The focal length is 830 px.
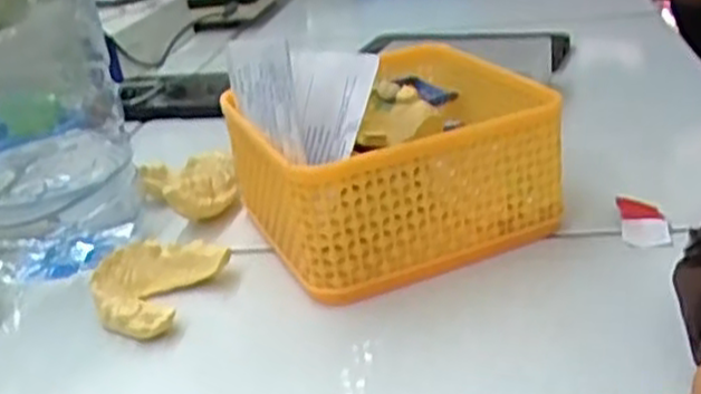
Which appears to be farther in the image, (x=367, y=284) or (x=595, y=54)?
(x=595, y=54)

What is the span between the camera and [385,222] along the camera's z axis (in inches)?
13.52

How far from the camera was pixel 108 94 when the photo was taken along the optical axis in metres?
0.413

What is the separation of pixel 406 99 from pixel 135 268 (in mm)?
147

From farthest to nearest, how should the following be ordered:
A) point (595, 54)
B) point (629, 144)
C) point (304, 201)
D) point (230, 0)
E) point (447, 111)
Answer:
point (629, 144)
point (595, 54)
point (230, 0)
point (447, 111)
point (304, 201)

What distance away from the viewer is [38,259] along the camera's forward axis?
425mm

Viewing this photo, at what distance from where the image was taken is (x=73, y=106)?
1.386ft

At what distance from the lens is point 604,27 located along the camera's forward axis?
0.818 m

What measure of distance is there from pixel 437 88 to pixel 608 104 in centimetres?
59.3

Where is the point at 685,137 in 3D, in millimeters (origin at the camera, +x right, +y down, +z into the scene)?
(428, -75, 1042)

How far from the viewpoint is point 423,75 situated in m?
0.454

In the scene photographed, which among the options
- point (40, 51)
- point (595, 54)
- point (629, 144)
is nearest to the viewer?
point (40, 51)

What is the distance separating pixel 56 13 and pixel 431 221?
199 mm

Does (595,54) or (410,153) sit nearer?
(410,153)

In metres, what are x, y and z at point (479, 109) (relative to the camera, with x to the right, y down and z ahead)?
(0.068, -0.046, 0.438)

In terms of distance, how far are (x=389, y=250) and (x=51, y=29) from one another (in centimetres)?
19.2

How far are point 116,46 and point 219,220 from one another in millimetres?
286

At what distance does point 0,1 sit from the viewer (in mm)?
351

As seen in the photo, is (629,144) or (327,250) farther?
(629,144)

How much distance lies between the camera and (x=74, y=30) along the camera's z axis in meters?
0.393

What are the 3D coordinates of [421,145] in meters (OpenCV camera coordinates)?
(0.029, -0.021, 0.337)

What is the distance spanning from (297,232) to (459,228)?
7.0 cm

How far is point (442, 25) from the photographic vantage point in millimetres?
962
